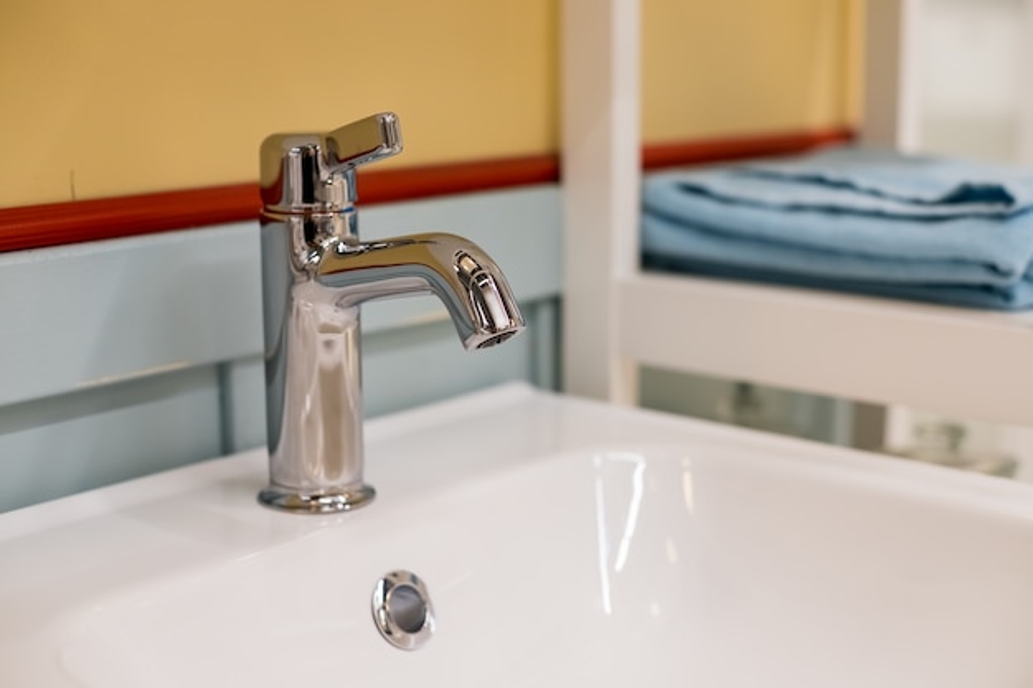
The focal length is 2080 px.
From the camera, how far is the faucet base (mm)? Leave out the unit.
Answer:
883
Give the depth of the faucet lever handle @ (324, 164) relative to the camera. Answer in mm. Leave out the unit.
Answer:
841
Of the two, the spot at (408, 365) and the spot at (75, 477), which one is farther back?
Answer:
spot at (408, 365)
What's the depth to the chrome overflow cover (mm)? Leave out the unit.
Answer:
866
